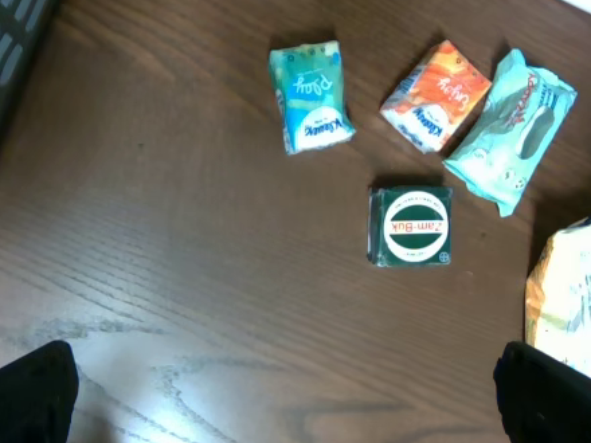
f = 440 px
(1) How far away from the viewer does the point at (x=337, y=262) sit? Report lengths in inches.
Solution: 14.2in
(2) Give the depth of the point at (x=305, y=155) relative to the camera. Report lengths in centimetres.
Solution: 34.8cm
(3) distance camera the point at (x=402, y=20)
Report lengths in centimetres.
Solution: 35.6cm
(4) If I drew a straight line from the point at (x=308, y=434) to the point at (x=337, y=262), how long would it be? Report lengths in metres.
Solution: 0.147m
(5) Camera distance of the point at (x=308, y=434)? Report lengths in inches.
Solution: 14.5in
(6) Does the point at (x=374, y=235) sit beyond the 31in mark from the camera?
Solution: nope
